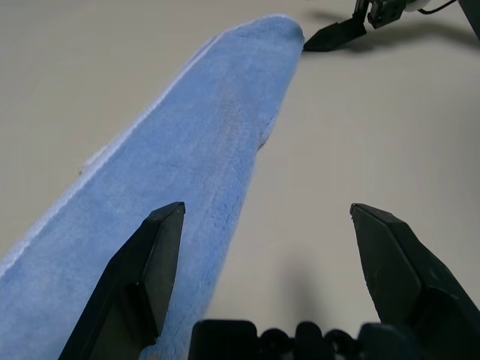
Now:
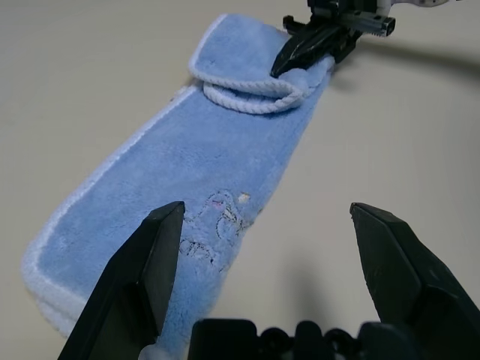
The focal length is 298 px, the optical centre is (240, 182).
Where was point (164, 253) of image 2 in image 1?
on the gripper
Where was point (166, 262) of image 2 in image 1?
on the gripper
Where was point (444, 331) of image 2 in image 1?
on the gripper
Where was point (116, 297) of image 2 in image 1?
on the gripper
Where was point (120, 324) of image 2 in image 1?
on the gripper
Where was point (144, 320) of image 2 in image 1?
on the gripper
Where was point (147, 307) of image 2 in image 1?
on the gripper
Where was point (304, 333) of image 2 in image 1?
on the gripper
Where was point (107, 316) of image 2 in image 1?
on the gripper
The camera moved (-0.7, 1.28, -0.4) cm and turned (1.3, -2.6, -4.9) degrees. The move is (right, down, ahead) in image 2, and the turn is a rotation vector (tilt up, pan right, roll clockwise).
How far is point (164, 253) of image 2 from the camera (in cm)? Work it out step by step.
Match in image 1: it moves with the camera, so can't triangulate
Depth ≈ 9.9 cm
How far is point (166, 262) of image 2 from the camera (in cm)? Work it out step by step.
Match in image 1: it moves with the camera, so can't triangulate
Depth ≈ 10.1 cm
